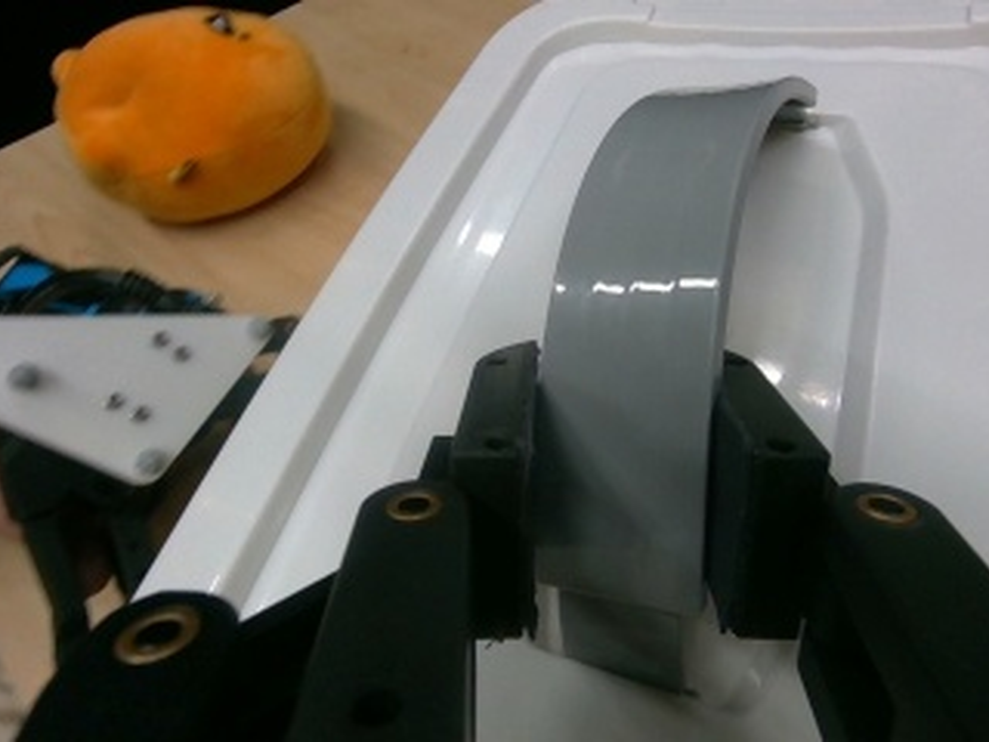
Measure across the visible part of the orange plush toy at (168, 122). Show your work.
Real size ~ 13.9 cm
Opposite edges: (82, 166), (306, 54)
Size in the image = sqrt((306 - 82)**2 + (166 - 54)**2) = 250 px
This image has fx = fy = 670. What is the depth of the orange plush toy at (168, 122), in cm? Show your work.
Distance from the camera = focal length * real size / size in the image = 670 * 13.9 / 250 = 37.3 cm
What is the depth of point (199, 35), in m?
0.358
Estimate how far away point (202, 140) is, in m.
0.363
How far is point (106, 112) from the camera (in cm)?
36.0
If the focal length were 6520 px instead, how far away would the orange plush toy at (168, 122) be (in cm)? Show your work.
Distance from the camera = focal length * real size / size in the image = 6520 * 13.9 / 250 = 362.5 cm
